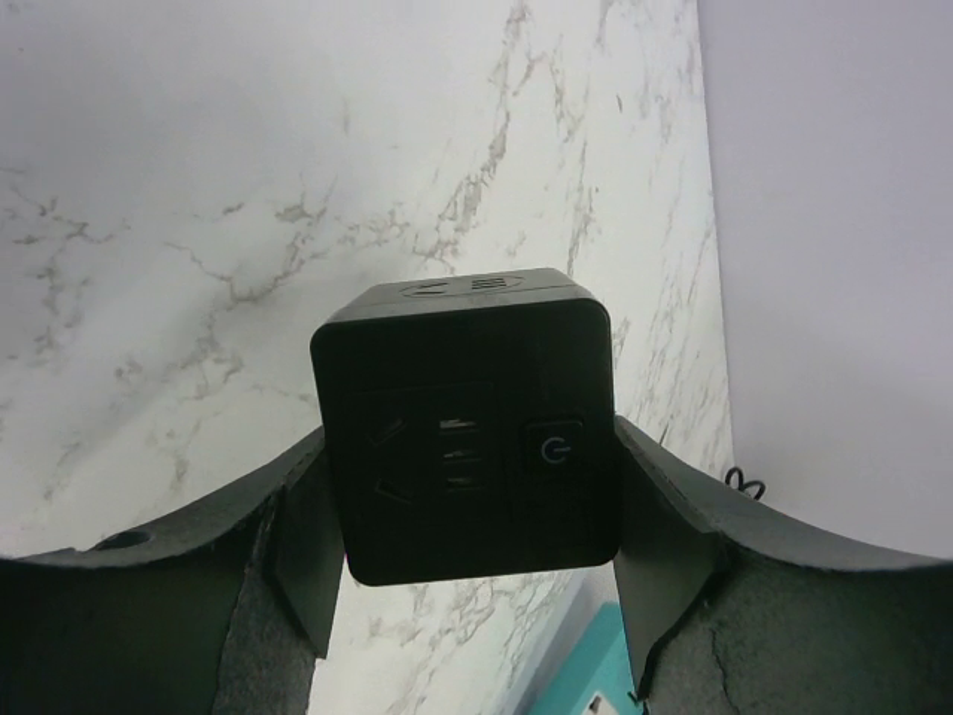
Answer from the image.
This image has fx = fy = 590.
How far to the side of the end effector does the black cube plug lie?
0.002 metres to the left.
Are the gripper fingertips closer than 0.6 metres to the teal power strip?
Yes.
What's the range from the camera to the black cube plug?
0.117 metres.
